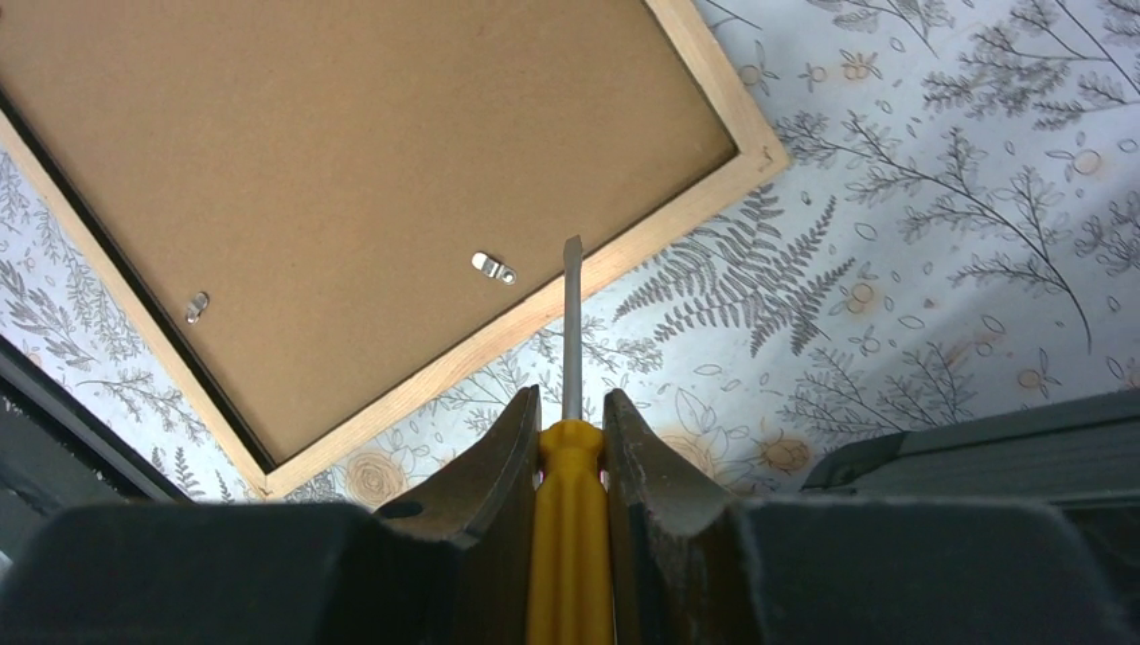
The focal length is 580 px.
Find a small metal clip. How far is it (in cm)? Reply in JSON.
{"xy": [484, 262], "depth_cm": 28.1}
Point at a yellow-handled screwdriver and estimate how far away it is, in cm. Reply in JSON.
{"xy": [572, 587], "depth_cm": 9.7}
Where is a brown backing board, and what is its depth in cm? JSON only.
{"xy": [303, 157], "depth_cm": 29.0}
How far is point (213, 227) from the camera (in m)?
0.311
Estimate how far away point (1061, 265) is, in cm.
23.5
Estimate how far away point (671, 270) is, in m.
0.271
